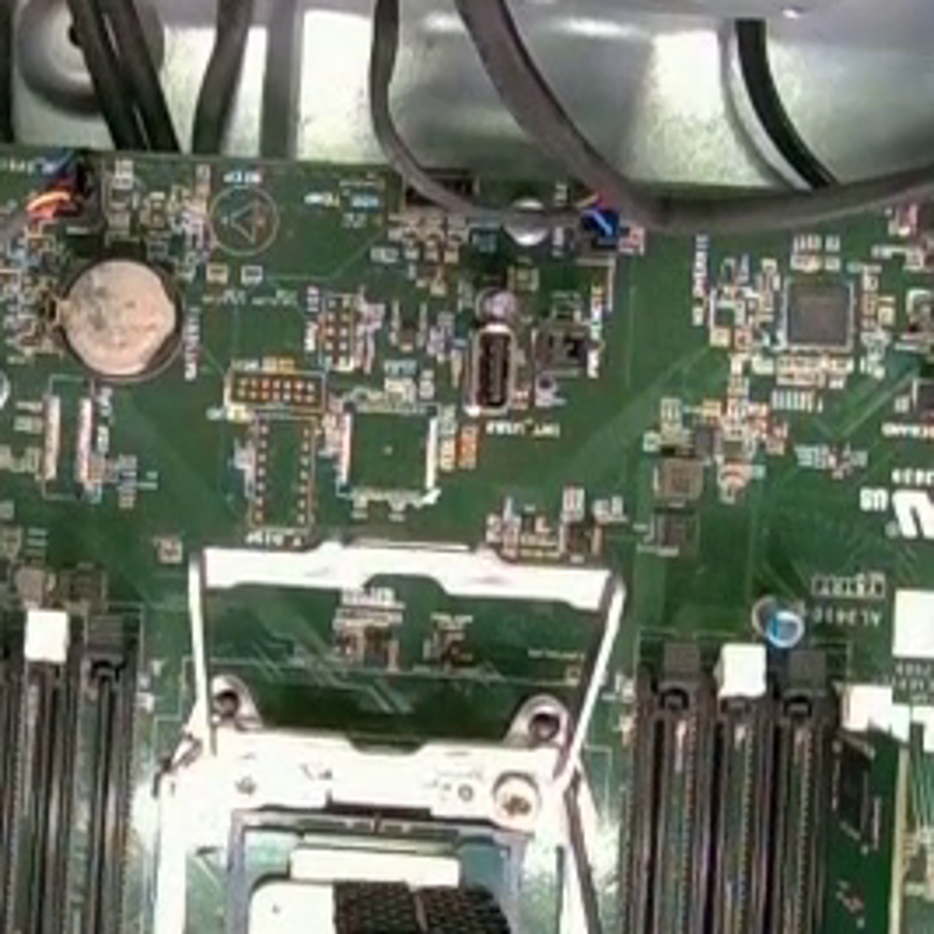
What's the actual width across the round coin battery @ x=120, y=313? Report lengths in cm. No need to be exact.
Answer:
2 cm
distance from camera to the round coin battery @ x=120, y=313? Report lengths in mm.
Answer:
242 mm
